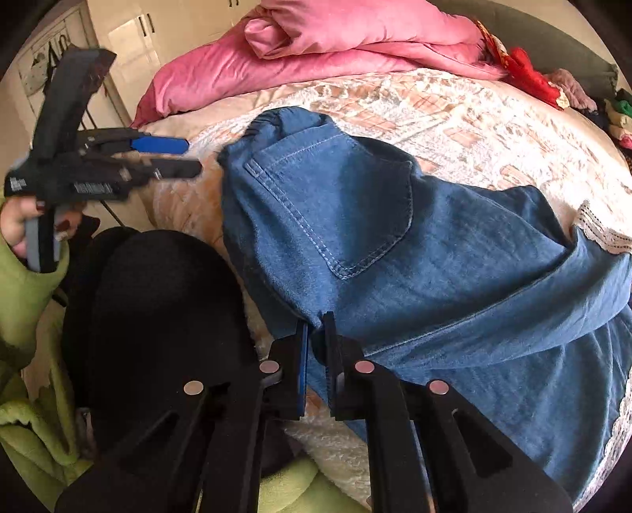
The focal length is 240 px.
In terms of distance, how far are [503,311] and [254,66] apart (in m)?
0.609

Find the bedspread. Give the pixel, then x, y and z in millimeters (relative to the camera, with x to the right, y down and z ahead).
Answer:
(474,118), at (243, -212, 260)

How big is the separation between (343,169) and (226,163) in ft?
0.270

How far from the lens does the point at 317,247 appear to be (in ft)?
0.451

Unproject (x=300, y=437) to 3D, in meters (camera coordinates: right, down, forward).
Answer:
(-0.010, 0.141, 0.154)

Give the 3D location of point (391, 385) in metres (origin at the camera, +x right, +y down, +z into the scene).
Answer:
(0.023, 0.038, 0.063)

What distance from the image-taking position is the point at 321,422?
0.138m

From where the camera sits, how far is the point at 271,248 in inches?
4.97

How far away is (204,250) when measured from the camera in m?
0.206

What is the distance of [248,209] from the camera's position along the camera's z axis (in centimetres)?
13.6

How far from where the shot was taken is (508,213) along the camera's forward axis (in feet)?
0.392

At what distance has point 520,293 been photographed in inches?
4.24

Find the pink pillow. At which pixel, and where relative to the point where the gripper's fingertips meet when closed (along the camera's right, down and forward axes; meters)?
(336,51), offset (0.048, -0.488, 0.252)

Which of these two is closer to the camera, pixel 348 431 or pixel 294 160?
pixel 348 431

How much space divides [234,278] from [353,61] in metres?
0.588

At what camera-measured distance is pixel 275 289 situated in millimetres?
119

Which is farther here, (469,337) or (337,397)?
(469,337)

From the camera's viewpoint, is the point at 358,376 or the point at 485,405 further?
the point at 485,405

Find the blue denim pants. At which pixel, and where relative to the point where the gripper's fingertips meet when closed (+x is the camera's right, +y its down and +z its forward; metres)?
(395, 245), offset (0.047, -0.045, 0.007)

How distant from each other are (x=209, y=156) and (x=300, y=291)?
0.880ft
